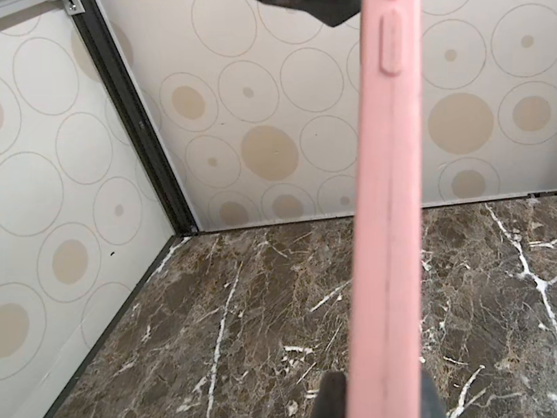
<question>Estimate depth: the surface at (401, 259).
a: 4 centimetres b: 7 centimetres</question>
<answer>b: 7 centimetres</answer>
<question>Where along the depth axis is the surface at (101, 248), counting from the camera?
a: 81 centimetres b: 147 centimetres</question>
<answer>a: 81 centimetres</answer>
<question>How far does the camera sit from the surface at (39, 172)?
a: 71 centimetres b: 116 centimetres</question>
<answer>a: 71 centimetres</answer>
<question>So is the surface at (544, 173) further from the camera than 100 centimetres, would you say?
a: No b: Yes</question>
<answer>a: No</answer>
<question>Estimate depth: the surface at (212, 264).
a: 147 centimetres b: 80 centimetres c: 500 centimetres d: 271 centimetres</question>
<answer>b: 80 centimetres</answer>
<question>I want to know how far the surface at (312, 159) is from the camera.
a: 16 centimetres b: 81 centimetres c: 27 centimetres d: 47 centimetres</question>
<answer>b: 81 centimetres</answer>
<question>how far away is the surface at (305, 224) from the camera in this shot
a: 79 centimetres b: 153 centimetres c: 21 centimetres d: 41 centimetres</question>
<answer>a: 79 centimetres</answer>
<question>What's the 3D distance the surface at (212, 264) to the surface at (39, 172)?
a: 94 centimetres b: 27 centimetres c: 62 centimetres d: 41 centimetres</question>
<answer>b: 27 centimetres</answer>
